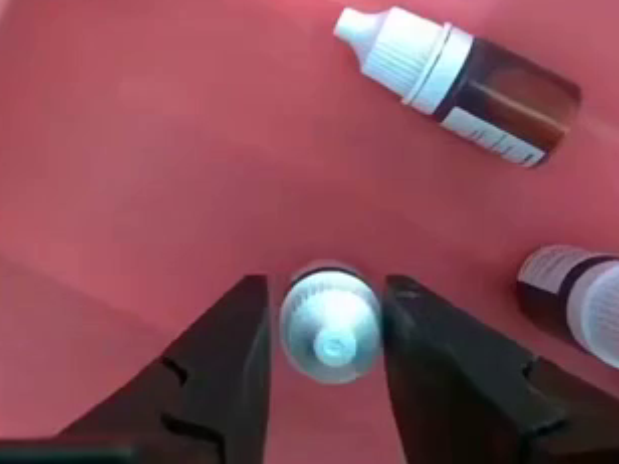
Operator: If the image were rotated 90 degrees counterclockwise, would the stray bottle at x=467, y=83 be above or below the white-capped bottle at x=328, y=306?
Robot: above
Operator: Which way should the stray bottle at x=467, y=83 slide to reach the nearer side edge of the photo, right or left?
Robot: right
